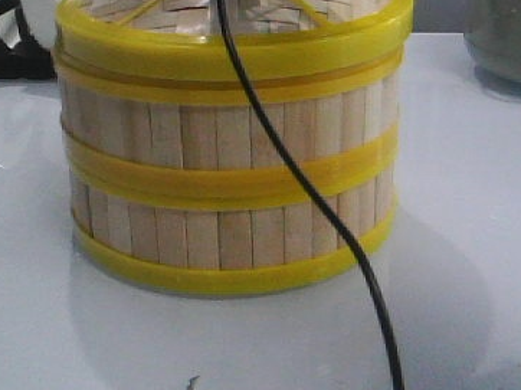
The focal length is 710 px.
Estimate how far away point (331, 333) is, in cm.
37.5
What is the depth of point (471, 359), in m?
0.357
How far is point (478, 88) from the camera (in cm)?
74.6
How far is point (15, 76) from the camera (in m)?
0.767
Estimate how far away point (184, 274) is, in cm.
39.6
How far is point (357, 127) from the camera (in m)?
0.395
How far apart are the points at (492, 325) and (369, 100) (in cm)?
14.0
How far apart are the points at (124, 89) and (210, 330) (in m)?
0.135
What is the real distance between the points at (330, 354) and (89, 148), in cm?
17.3
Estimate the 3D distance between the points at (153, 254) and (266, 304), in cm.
7.0
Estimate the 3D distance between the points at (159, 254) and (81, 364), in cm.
7.3
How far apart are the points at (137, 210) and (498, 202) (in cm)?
26.4
